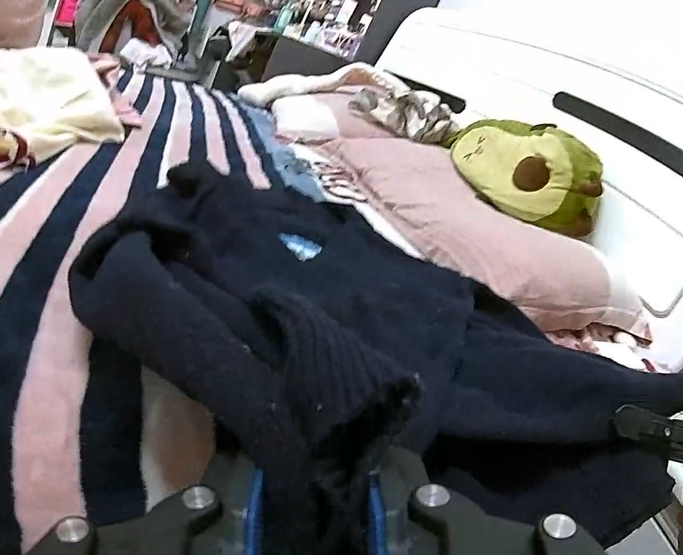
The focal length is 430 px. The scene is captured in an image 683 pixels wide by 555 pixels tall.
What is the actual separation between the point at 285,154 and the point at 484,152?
1.406 ft

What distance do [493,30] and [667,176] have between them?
749 mm

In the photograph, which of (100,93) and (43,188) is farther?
(100,93)

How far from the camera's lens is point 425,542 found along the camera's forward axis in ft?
0.23

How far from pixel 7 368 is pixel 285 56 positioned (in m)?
1.60

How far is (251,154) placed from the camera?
2.480 feet

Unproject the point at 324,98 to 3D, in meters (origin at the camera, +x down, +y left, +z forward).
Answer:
(-0.501, 0.043, 1.111)

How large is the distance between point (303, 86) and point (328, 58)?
1.377ft

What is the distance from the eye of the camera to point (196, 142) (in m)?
0.70

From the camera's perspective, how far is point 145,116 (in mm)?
750

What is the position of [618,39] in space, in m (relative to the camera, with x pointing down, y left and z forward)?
(-0.687, -0.793, 0.865)

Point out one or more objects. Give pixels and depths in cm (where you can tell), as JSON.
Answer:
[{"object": "navy knit sweater", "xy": [318, 283]}, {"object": "pink pillow", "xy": [455, 207], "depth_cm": 67.4}, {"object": "white headboard", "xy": [593, 118], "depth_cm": 81.6}]

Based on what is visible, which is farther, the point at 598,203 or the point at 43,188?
the point at 598,203

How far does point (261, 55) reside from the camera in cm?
165.7

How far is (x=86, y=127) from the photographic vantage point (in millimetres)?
501

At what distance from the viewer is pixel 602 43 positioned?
31.65 inches

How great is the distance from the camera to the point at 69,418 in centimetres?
16.9

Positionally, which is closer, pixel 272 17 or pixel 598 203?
pixel 598 203
